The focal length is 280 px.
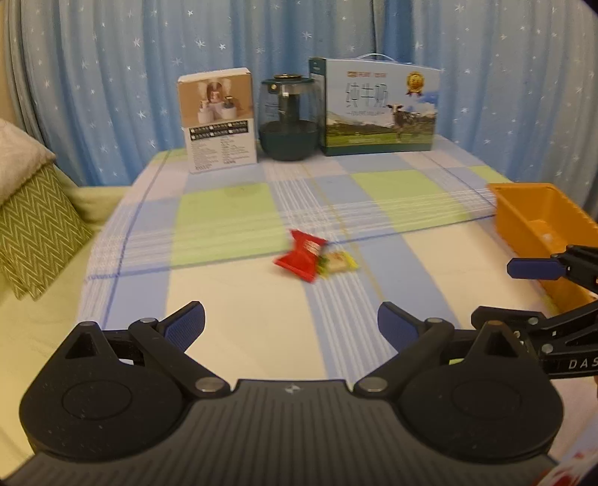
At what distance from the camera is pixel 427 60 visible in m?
0.604

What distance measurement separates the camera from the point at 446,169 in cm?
51.5

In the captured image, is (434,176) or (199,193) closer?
(199,193)

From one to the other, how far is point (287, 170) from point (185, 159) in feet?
0.799

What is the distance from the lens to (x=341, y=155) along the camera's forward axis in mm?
554

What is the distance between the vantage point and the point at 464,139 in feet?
2.435

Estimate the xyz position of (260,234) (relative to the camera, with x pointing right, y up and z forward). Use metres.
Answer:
(-0.041, 0.003, 0.358)

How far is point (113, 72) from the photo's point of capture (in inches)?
28.37

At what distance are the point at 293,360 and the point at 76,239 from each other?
3.326 feet

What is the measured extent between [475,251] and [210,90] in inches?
19.36

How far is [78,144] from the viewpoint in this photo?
0.889 metres

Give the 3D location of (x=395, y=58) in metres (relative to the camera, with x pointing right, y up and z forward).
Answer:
(0.301, 0.524, 0.658)

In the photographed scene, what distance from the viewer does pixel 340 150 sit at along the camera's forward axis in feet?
1.807

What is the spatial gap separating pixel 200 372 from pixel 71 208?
3.693 ft

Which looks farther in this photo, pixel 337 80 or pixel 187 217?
pixel 337 80

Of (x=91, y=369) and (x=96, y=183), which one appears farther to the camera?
(x=96, y=183)

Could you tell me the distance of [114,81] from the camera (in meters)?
0.743

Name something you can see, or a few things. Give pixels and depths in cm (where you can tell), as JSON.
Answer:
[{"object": "milk carton box", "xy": [378, 108], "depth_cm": 51.2}, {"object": "dark green glass jar", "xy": [289, 118]}, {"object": "small yellow-wrapped candy", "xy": [338, 262], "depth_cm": 30.4}, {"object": "white product box", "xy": [218, 120], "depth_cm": 46.6}, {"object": "red snack packet", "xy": [301, 254], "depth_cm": 30.1}, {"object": "orange plastic bin", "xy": [542, 228]}]
